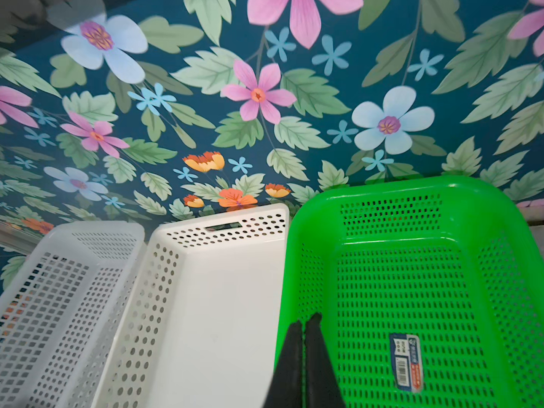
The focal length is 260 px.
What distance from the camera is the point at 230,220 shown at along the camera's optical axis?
442 millimetres

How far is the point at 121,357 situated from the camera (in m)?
0.391

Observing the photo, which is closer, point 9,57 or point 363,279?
point 9,57

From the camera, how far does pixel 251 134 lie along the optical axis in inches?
12.23

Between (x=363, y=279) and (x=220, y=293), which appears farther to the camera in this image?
(x=220, y=293)

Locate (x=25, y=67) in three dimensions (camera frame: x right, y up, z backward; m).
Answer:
(-0.253, 0.133, -0.285)

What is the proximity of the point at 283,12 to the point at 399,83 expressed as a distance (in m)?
0.122

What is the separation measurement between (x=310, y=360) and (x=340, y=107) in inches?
9.58

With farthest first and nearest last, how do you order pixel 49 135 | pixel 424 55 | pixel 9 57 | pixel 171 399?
pixel 171 399 > pixel 49 135 > pixel 9 57 > pixel 424 55

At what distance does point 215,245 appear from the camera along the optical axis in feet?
1.657

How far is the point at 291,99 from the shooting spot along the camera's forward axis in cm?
26.3

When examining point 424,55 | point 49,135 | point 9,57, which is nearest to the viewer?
point 424,55

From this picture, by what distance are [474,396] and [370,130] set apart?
0.958 feet

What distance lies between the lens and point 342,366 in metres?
0.327

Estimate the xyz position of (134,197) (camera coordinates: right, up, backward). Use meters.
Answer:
(-0.231, 0.012, -0.463)

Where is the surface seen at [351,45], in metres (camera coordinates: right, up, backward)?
(0.070, 0.129, -0.211)

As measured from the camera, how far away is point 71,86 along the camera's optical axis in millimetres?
295

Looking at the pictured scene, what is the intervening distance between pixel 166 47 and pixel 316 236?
0.275 metres

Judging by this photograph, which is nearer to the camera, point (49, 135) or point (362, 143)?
point (362, 143)

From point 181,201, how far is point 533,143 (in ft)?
1.597

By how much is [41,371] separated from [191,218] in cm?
37.7

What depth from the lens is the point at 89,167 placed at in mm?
414

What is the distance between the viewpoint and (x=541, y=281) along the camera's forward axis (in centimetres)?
21.7
